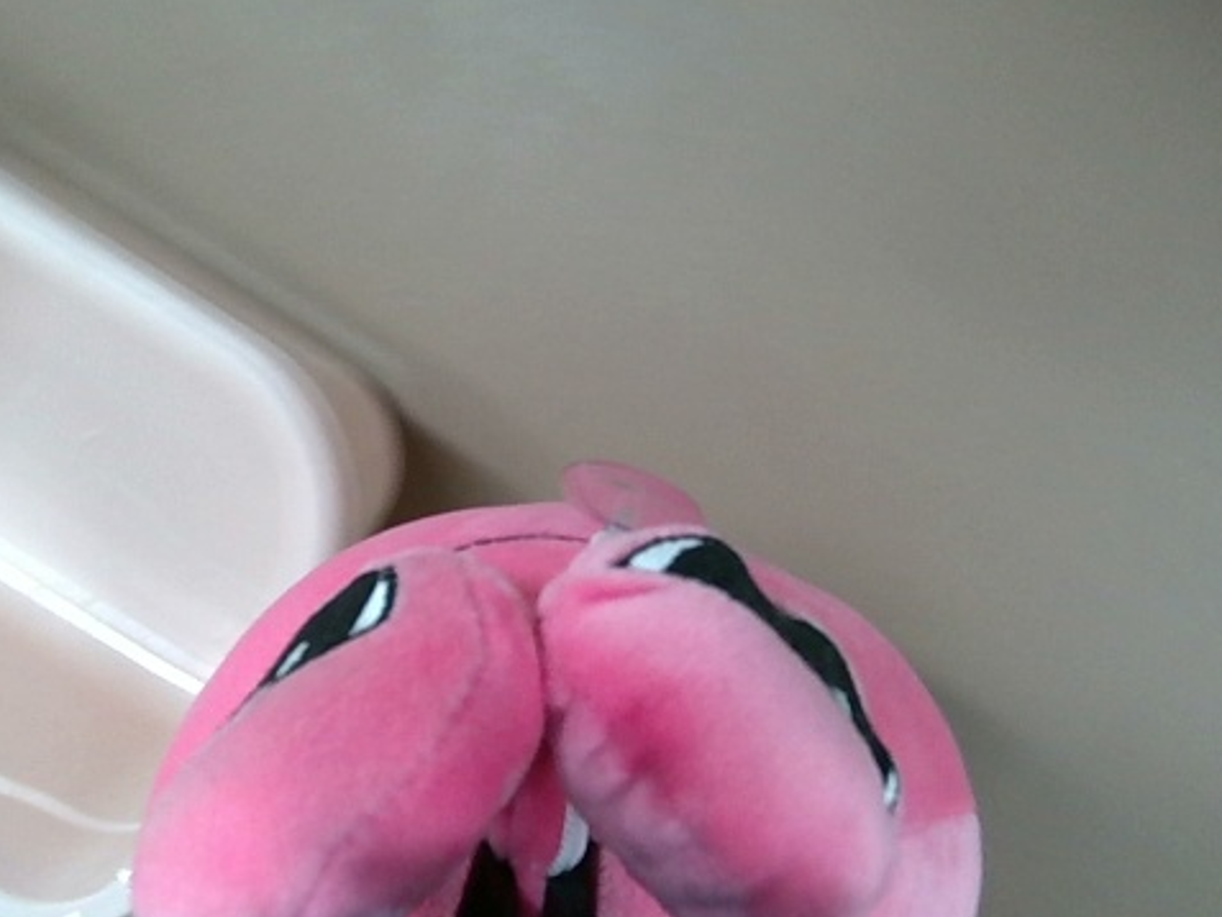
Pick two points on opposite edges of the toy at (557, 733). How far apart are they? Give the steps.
Actual span ≈ 15.8 cm
Endpoints: (191, 709), (958, 761)
Apparent span = √((958 − 191)² + (761 − 709)²) = 769 px
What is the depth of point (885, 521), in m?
0.429
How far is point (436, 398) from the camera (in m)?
0.442
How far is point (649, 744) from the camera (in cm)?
12.4
